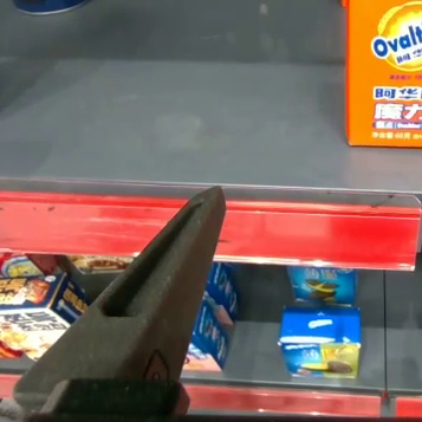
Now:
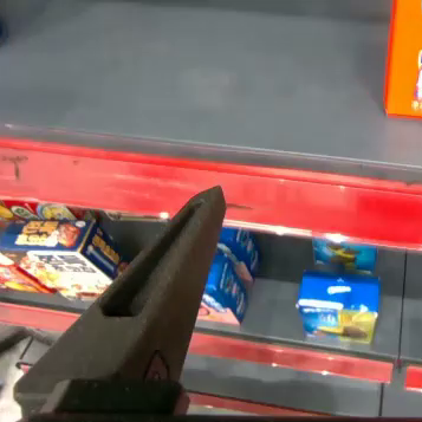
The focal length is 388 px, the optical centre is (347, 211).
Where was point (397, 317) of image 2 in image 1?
[381, 348]
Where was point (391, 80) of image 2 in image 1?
[351, 115]
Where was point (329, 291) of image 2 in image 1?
[310, 325]
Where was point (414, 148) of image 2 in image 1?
[377, 174]
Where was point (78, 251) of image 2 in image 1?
[48, 307]
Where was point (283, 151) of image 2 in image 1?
[255, 185]
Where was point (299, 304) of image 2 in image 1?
[281, 341]
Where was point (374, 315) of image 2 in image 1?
[356, 346]
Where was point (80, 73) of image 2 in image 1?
[55, 126]
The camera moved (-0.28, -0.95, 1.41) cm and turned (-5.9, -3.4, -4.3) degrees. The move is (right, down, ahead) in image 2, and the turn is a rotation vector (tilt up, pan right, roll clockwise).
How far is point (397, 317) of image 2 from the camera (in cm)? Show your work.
Same point in image 1: (381, 348)
Lens distortion: small
With the camera's turn undone = (381, 348) rotated by (5.9, 3.4, 4.3) degrees = (394, 308)
Shift in y = 308 - 317 = -9 px, too small to triangulate
Depth ≈ 59.3 cm
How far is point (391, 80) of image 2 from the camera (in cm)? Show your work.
Same point in image 1: (351, 115)
Lens distortion: small
With the camera's turn undone = (351, 115) rotated by (5.9, 3.4, 4.3) degrees = (384, 72)
Shift in y = 72 - 80 = -8 px, too small to triangulate
Depth ≈ 21.5 cm
